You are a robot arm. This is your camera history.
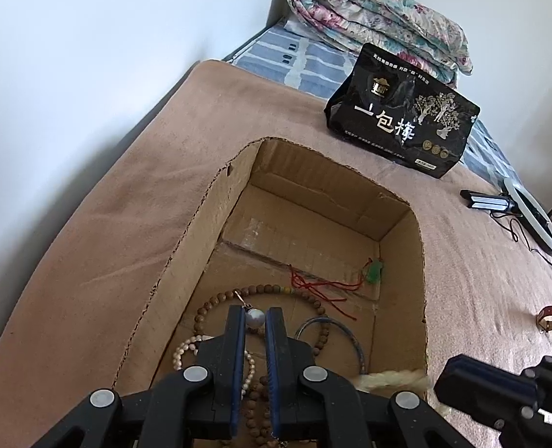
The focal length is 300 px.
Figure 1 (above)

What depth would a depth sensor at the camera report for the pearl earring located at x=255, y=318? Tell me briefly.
The camera is 0.203 m from the pearl earring located at x=255, y=318.
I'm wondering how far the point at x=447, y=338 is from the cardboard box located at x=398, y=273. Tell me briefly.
Estimated: 0.104 m.
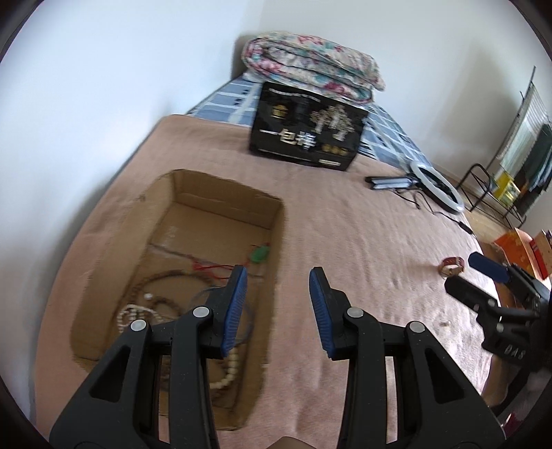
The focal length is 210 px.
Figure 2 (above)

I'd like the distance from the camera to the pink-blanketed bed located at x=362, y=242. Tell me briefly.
I'd estimate 0.335 m.
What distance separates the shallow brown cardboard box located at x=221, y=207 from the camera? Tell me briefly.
I'd say 0.288 m.
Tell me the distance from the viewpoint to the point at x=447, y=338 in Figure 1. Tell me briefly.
Estimated at 0.262 m.
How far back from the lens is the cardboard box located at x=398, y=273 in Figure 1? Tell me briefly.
Depth: 0.251 m.
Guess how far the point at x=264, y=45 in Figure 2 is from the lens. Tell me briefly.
Estimated at 0.751 m.
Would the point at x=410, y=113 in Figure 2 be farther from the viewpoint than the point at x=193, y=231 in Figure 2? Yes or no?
Yes.
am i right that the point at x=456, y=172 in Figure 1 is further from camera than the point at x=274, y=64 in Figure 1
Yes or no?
No.
